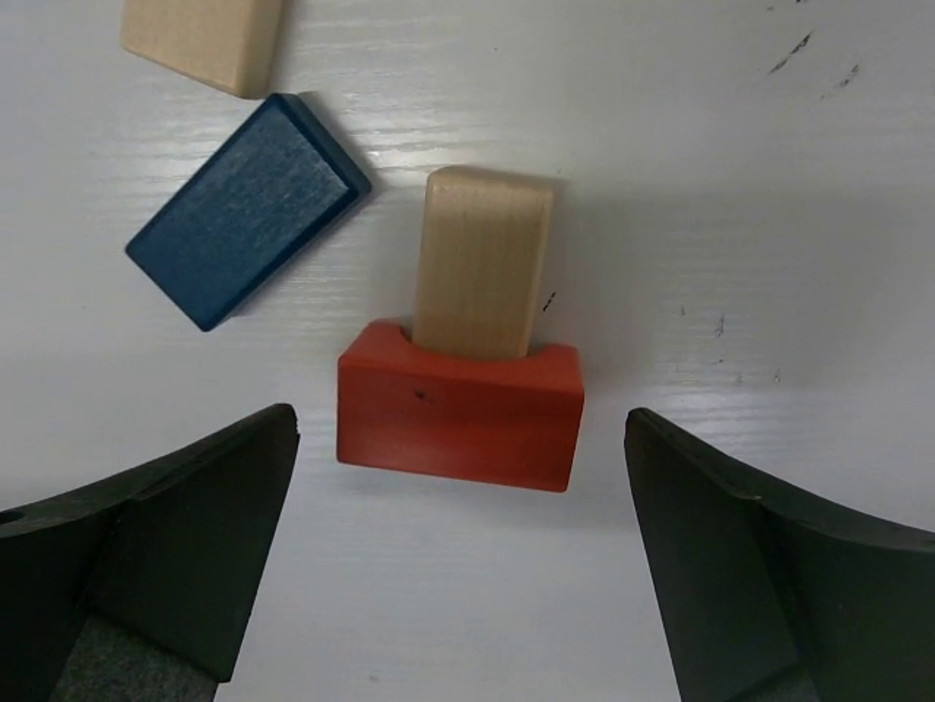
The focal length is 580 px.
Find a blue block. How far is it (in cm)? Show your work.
Location: (281, 179)
Endpoints: (204, 165), (286, 259)
Span in the image = sqrt((286 - 204)^2 + (259 - 165)^2) = 125 px
Real span: about 2.9 cm
Distance from the camera = focal length * real span / span in the image = 580 * 2.9 / 125 = 13.5 cm
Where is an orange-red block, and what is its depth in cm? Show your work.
Location: (427, 413)
Endpoints: (340, 389), (579, 421)
Span in the image = sqrt((579 - 340)^2 + (421 - 389)^2) = 241 px
Real span: about 5.8 cm
Distance from the camera = focal length * real span / span in the image = 580 * 5.8 / 241 = 14.0 cm
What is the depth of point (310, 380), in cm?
17.1
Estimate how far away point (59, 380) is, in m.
0.179
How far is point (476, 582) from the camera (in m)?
0.193
